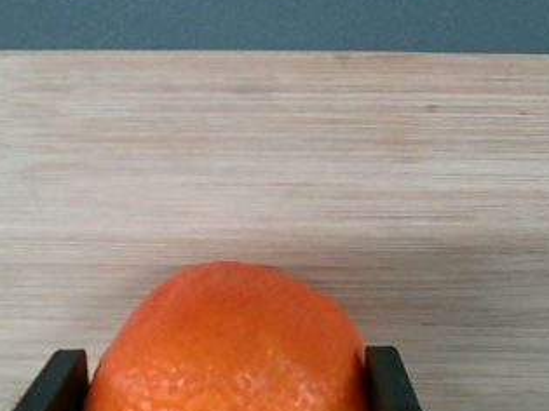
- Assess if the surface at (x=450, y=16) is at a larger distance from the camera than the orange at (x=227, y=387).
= Yes.
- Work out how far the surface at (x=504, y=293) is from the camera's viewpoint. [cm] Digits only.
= 18.6
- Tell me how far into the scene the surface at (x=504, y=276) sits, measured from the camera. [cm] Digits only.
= 18.6
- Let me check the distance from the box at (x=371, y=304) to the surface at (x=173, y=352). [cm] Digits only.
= Not in view.
